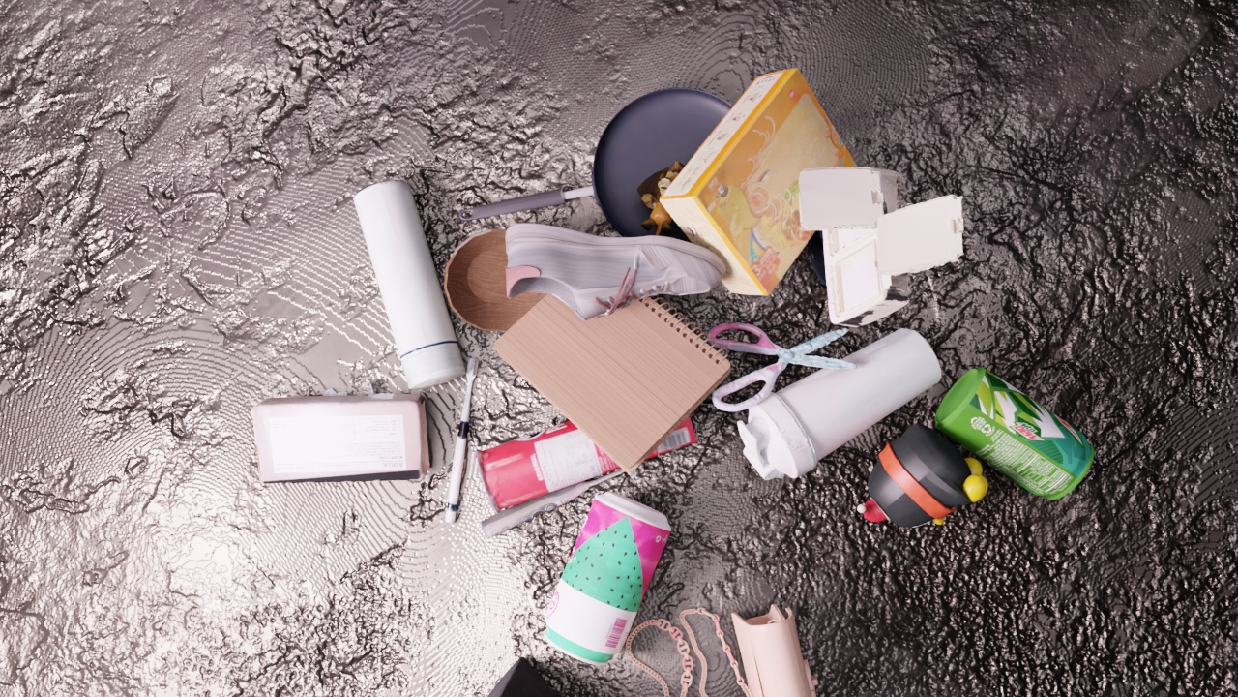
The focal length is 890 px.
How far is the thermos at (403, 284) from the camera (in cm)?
99.1
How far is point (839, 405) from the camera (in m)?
0.910
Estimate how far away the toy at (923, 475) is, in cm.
95.0
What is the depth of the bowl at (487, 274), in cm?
99.3
